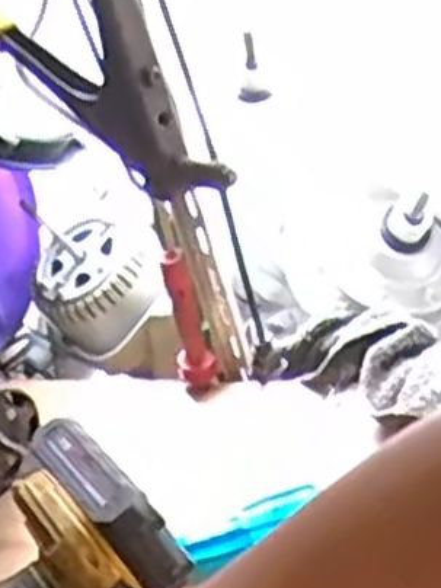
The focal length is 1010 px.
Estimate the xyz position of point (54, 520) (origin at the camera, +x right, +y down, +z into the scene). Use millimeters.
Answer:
(-87, 120, 539)

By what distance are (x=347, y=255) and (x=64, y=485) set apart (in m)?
0.321

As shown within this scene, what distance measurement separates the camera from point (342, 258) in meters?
0.787

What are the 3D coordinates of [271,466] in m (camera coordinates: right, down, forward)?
(0.037, 0.124, 0.723)

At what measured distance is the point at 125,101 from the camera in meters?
0.598

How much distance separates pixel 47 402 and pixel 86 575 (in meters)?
0.302

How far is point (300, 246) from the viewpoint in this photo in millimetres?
800

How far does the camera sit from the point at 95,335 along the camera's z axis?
2.766ft

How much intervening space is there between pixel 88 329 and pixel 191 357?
0.130 meters

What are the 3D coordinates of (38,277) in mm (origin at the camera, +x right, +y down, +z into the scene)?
(-149, -13, 863)

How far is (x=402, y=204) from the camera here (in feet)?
2.475

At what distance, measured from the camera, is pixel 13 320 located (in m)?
0.899

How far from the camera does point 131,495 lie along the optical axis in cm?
53.5

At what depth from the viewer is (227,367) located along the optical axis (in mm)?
769

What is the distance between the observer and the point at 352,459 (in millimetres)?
672
